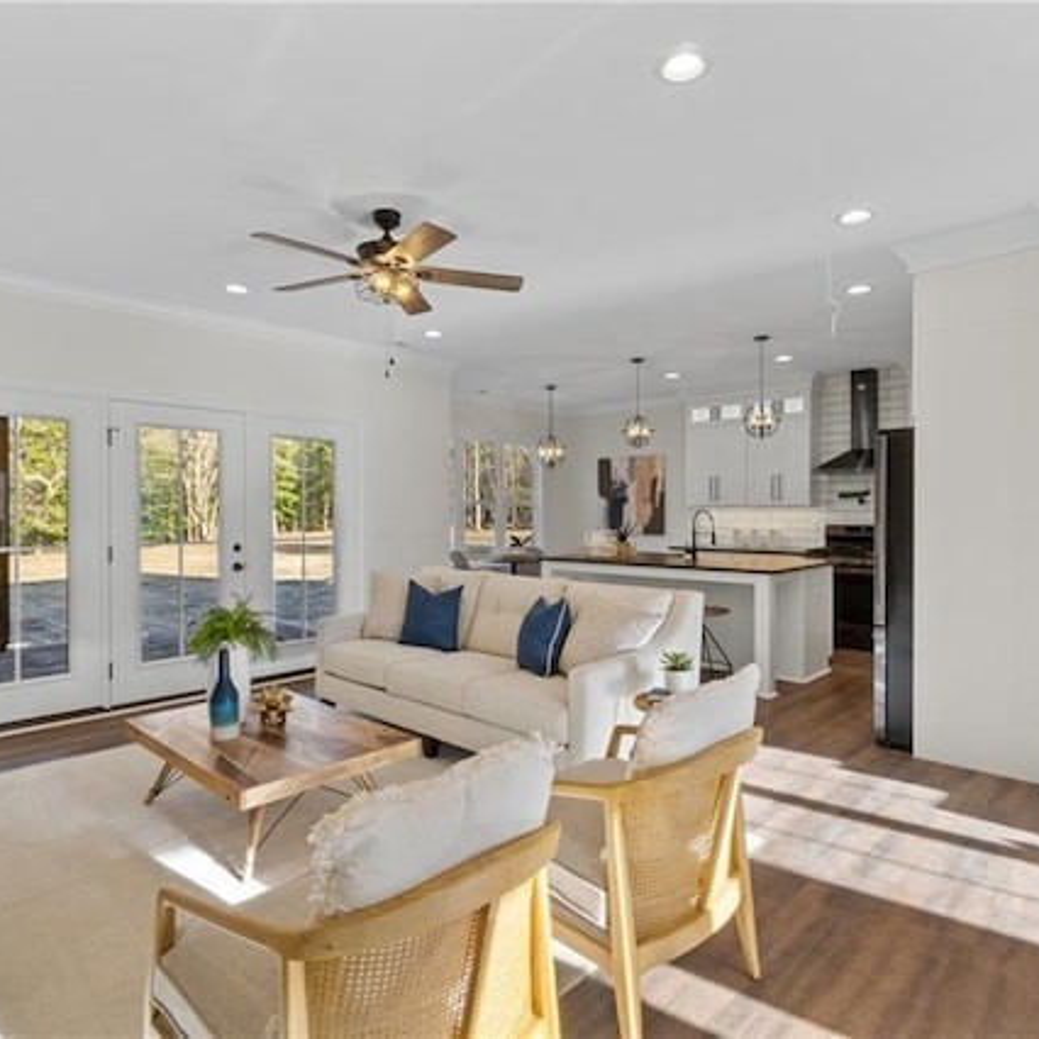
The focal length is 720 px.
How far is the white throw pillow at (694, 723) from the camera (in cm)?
187.2
